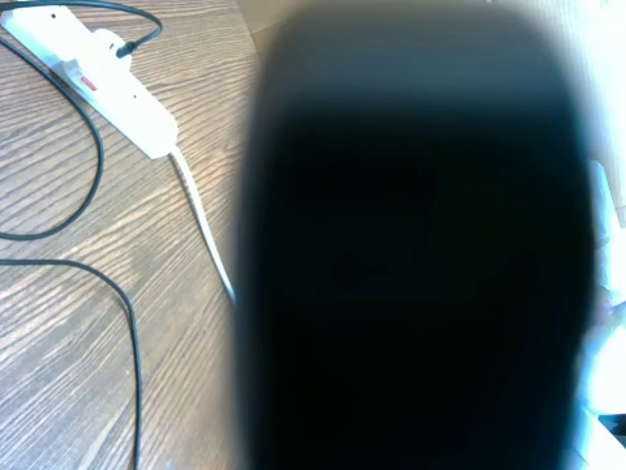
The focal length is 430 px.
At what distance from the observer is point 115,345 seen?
1.485 ft

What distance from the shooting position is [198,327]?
567mm

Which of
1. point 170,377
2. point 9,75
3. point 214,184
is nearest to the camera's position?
point 9,75

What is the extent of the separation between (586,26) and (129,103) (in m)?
0.745

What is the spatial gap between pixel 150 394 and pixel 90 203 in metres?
0.220

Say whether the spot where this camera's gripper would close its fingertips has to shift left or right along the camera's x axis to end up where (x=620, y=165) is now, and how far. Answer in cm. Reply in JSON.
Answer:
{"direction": "right", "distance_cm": 60.0}

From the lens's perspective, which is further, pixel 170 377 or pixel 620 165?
pixel 620 165

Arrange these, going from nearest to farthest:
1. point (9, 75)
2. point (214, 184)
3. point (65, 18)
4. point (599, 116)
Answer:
point (9, 75) → point (65, 18) → point (214, 184) → point (599, 116)

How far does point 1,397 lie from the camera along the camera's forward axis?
1.156 ft

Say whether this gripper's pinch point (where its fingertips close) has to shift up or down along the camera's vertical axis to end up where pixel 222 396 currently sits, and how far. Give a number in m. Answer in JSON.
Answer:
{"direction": "down", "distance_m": 0.185}

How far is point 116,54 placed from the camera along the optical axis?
17.69 inches

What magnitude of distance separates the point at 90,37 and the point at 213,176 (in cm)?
25.1

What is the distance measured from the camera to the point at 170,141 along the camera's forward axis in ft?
1.798

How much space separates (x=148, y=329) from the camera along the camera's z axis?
0.493m

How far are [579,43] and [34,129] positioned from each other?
0.834 metres

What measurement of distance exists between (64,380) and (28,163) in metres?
0.206

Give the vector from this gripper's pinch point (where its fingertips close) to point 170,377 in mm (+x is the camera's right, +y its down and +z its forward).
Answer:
(-171, 135, 411)

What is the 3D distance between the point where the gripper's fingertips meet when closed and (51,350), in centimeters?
39.1

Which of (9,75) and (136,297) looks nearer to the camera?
(9,75)

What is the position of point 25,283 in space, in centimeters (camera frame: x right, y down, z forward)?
(-25.6, 4.4, 38.6)

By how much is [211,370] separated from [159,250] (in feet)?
0.574

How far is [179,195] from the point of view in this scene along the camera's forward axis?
0.583 metres

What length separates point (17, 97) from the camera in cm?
41.3

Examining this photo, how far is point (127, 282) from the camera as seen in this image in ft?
1.579

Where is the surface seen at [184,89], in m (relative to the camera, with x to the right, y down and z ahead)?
(-0.190, -0.216, 0.636)

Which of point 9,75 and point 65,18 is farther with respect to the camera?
point 65,18

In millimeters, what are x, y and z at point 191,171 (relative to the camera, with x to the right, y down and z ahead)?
(-174, -90, 613)
